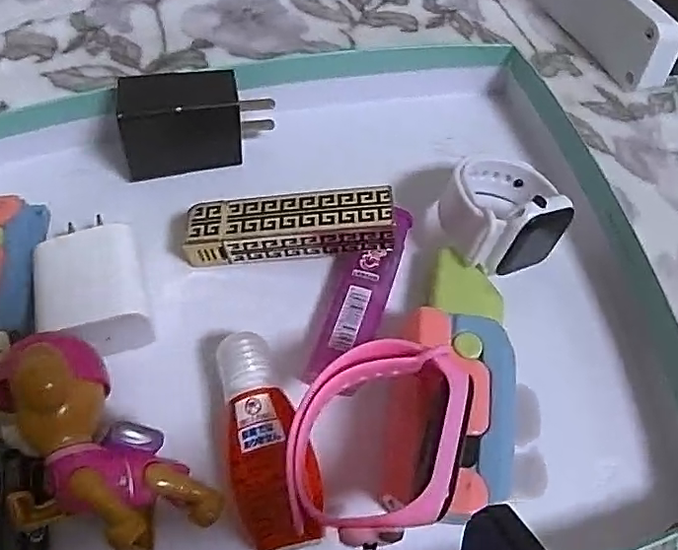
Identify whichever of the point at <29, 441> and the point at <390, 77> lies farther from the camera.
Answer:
The point at <390, 77>.
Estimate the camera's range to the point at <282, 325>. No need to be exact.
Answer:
224 millimetres.
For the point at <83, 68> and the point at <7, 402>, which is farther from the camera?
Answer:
The point at <83, 68>.
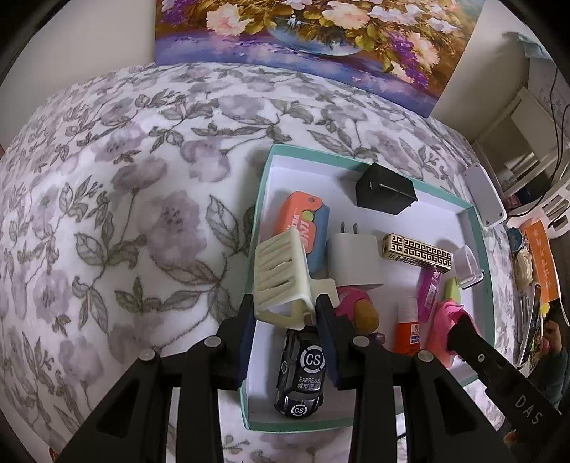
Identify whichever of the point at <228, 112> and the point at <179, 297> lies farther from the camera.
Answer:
The point at <228, 112>.
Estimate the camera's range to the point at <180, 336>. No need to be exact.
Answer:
144 millimetres.
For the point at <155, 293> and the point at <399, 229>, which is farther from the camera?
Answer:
The point at <399, 229>.
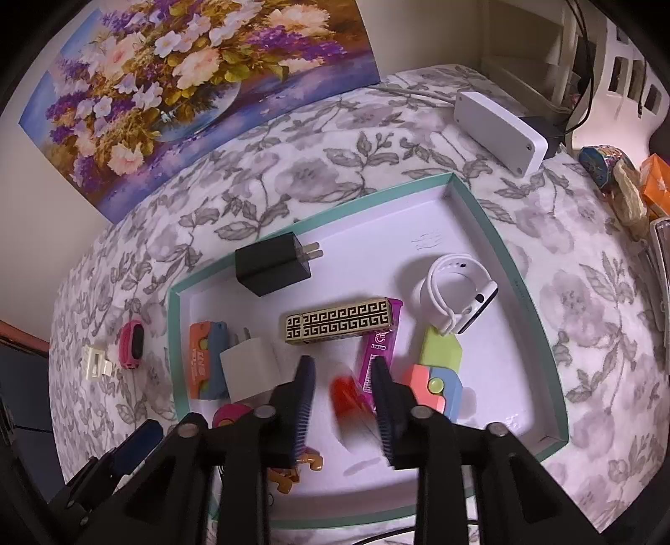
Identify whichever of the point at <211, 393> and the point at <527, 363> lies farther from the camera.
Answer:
The point at <211, 393>.
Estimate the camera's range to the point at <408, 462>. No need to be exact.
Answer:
63 millimetres.
